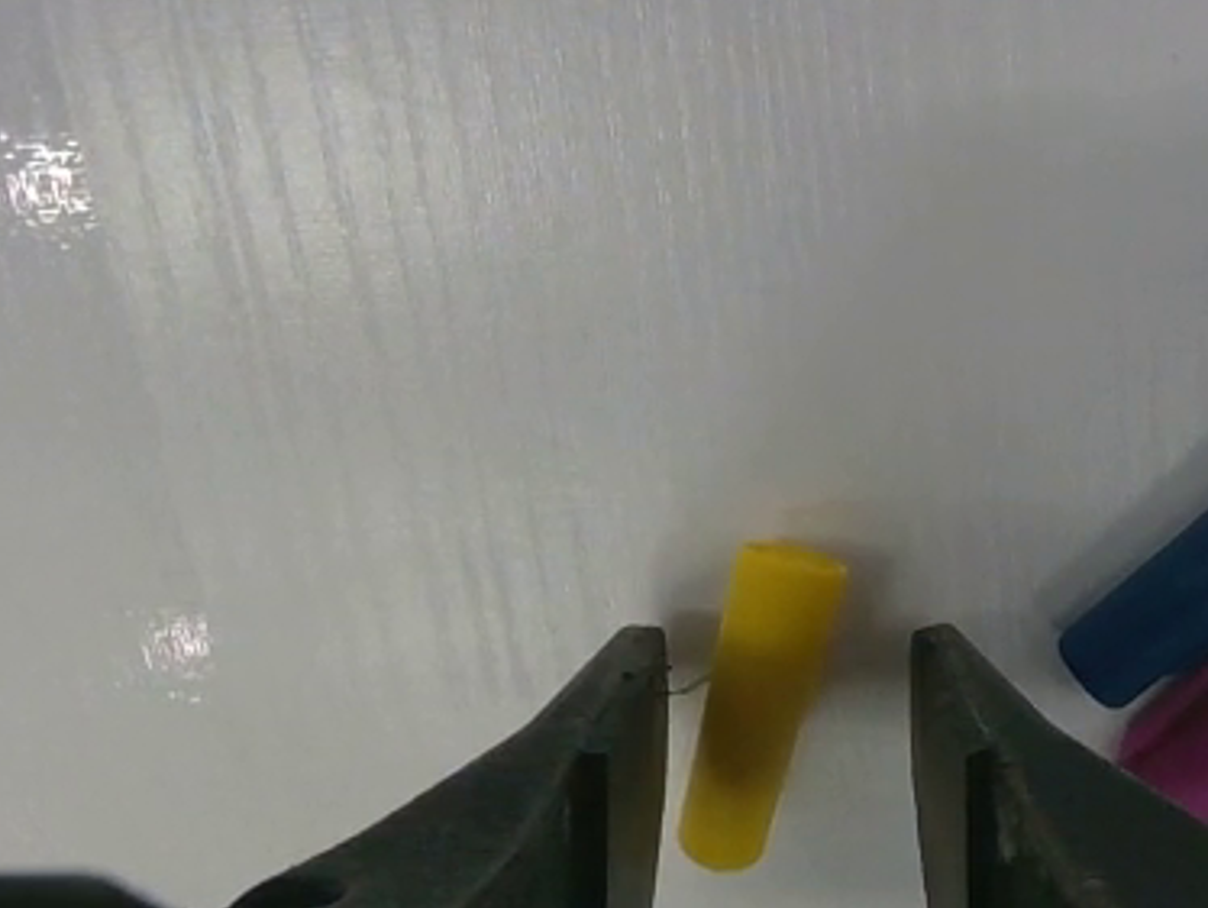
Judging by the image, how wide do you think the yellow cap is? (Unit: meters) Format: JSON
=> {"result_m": 0.011}
